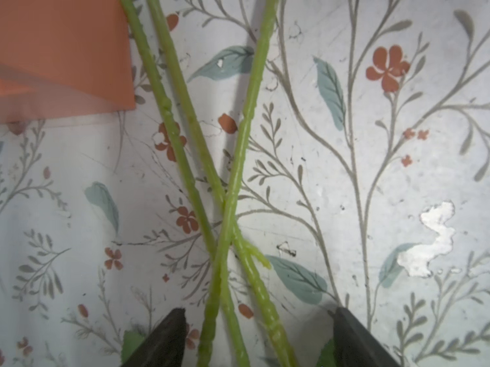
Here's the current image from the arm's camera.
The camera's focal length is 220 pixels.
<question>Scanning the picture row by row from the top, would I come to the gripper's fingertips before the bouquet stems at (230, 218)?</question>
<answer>No.</answer>
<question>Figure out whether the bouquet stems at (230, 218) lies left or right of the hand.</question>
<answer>Left, as far as I can tell.</answer>
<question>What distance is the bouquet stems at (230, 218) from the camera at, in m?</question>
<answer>About 0.10 m from the camera.</answer>
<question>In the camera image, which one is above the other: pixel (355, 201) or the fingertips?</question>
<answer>Pixel (355, 201) appears above the fingertips in the camera image.</answer>
